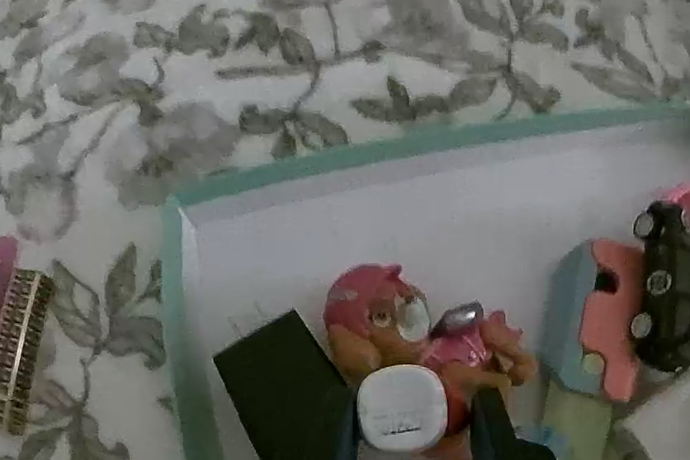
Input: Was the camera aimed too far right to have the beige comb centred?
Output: Yes.
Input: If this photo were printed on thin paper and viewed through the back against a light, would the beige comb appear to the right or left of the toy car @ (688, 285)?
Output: Right.
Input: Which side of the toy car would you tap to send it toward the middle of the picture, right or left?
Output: Right.
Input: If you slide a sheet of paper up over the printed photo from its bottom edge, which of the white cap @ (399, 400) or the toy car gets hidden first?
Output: The white cap.
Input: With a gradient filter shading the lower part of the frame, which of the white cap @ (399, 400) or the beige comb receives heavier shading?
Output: The white cap.
